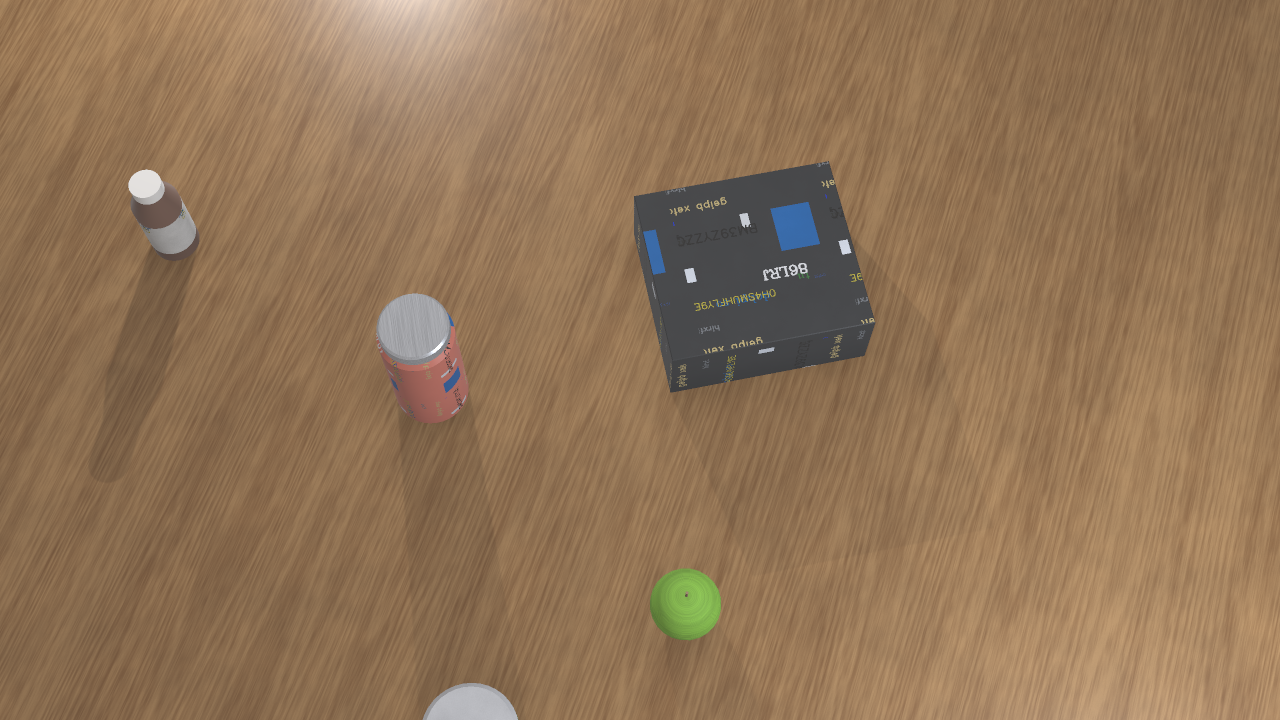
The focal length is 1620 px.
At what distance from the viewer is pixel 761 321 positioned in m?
1.49

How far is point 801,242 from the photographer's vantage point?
152.4 centimetres

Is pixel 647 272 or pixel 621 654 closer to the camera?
pixel 621 654

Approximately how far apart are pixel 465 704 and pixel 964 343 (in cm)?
58.7

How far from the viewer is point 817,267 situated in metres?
1.51

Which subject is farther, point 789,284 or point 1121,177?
point 1121,177

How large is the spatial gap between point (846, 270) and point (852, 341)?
2.65 inches

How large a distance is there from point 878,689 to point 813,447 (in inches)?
9.18

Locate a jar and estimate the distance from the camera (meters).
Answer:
(422,358), 1.397 meters

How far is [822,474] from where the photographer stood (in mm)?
1517

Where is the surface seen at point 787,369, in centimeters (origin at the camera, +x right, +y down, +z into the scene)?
(14.2, 0.9, 155.5)

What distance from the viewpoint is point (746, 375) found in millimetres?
1547

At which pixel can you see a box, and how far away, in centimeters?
(751,276), 151.0 centimeters

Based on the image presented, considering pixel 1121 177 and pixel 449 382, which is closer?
pixel 449 382

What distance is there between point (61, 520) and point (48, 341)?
0.18m

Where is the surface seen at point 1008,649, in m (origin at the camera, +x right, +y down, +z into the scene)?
(0.330, 0.260, 1.453)

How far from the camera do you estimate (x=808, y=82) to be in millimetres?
1686

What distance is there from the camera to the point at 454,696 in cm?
139.9

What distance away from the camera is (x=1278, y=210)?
5.344ft
